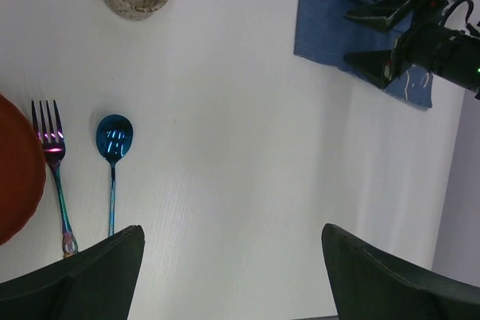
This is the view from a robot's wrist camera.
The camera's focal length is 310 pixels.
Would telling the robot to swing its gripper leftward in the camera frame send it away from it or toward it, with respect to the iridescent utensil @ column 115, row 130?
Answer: toward it
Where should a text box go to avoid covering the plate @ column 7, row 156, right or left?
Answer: right
